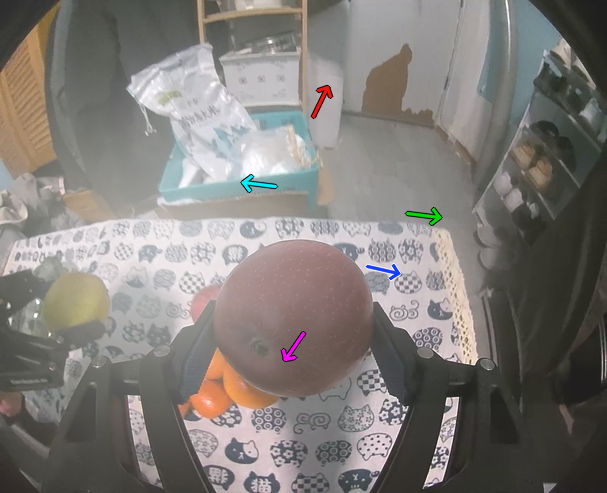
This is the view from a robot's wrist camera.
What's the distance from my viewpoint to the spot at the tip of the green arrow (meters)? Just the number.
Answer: 0.867
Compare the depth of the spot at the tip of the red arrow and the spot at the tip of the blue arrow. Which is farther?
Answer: spot at the tip of the red arrow
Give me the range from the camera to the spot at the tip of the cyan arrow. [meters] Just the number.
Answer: 0.455
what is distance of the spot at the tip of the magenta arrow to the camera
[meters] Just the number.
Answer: 0.073
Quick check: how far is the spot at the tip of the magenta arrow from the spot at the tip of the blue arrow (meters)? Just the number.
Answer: 0.282
